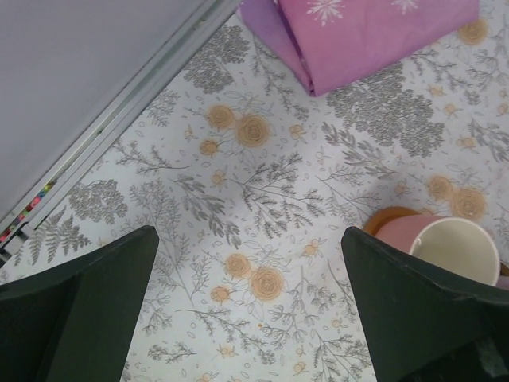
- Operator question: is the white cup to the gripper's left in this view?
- Nope
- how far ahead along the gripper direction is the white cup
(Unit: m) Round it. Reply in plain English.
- Approx. 0.07m.
